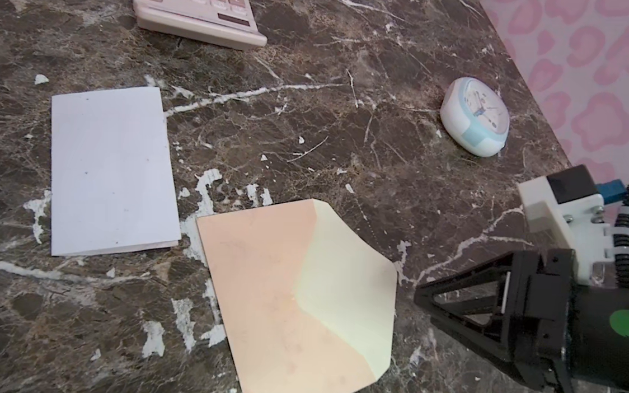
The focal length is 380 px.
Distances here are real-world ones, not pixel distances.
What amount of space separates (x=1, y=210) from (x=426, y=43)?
22.74 inches

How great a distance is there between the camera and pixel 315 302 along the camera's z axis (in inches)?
12.39

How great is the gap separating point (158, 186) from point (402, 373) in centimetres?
25.4

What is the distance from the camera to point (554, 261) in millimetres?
238

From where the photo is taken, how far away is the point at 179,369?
244 millimetres

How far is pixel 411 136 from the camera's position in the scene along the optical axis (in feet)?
1.60

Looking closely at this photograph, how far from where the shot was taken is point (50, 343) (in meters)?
0.22

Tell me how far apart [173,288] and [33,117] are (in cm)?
16.2

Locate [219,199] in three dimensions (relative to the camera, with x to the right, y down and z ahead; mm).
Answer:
(-84, 4, 321)

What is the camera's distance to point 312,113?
42.3cm

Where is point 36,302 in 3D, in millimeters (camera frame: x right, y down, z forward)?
(-178, 63, 222)

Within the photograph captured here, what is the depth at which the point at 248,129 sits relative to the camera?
0.37 metres

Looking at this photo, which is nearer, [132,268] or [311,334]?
[132,268]

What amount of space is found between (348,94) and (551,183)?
24.1cm

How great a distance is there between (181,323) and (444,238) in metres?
0.30

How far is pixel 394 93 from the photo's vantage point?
20.19 inches

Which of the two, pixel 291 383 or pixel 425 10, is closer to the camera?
pixel 291 383

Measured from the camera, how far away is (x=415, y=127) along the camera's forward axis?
1.643ft

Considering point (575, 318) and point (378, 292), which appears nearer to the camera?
point (575, 318)

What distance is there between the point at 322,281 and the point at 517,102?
0.52m

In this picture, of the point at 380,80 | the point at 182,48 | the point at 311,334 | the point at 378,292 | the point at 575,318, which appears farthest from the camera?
the point at 380,80

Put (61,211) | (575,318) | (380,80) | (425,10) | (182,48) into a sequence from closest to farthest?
(575,318), (61,211), (182,48), (380,80), (425,10)

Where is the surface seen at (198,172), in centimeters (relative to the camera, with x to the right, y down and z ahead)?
(-10.2, -1.9, 32.3)
